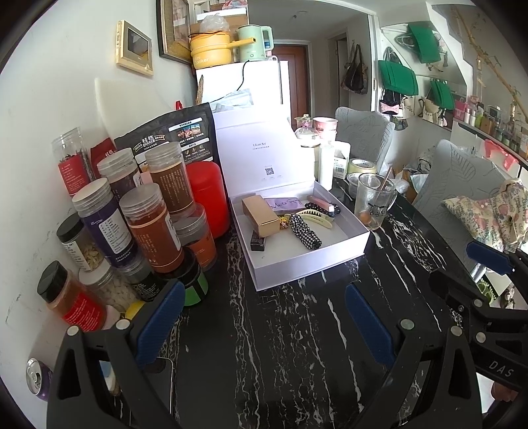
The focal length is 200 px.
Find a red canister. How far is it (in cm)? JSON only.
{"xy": [206, 195], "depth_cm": 36.9}
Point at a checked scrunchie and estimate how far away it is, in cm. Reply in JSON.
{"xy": [305, 234], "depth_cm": 39.4}
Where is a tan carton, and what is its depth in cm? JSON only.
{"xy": [261, 214], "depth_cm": 39.5}
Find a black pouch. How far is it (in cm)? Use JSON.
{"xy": [172, 135], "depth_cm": 39.0}
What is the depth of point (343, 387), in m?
0.185
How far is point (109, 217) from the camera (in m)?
0.201
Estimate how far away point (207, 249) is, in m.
0.351
